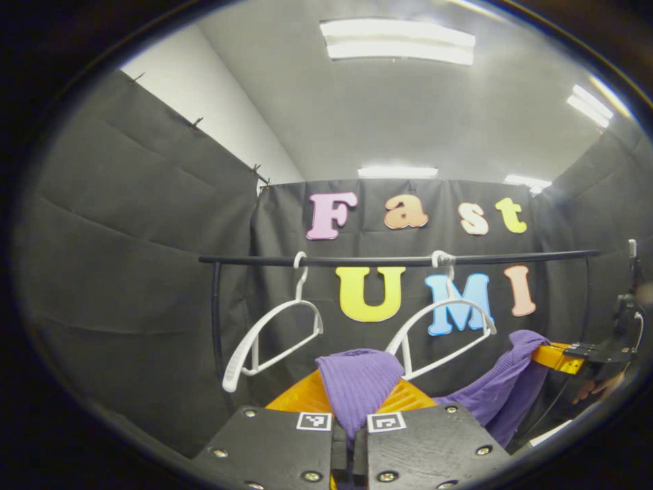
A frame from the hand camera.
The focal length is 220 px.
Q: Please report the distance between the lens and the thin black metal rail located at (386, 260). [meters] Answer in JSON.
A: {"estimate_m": 0.377}
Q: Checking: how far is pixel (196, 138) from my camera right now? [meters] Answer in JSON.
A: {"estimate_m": 0.944}
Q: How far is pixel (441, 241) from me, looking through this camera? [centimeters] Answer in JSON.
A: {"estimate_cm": 106.4}
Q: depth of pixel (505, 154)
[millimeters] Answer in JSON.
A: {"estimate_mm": 1738}
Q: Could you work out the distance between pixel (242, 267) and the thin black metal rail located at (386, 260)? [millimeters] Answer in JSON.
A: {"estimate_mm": 1044}
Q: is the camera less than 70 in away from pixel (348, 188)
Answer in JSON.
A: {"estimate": true}
